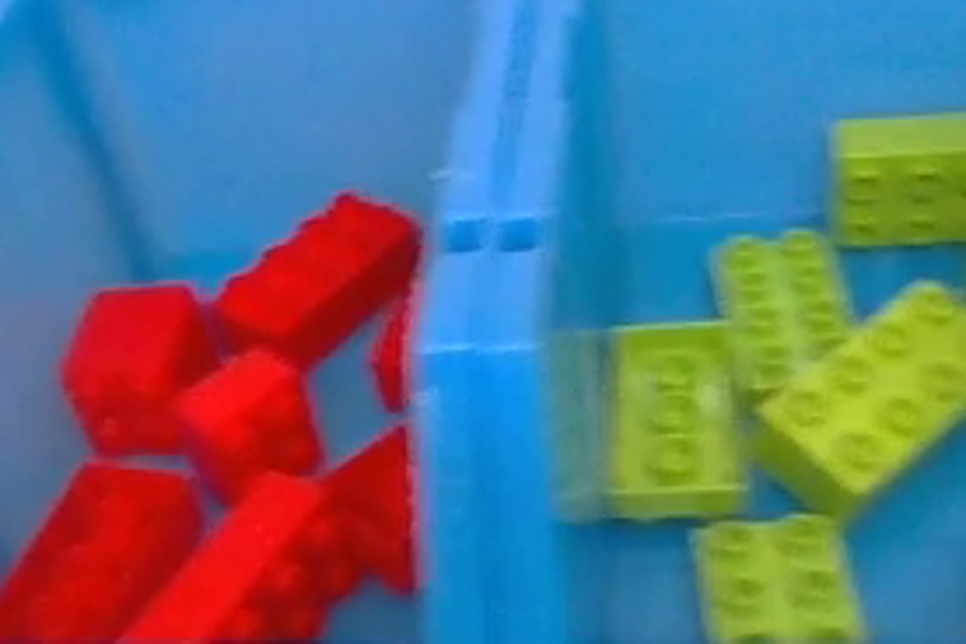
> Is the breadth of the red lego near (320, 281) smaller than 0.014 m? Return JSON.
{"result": false}
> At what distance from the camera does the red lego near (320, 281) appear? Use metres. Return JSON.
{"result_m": 0.407}
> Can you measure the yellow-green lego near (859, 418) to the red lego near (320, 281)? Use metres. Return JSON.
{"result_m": 0.162}
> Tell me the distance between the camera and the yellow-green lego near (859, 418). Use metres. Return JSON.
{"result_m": 0.327}
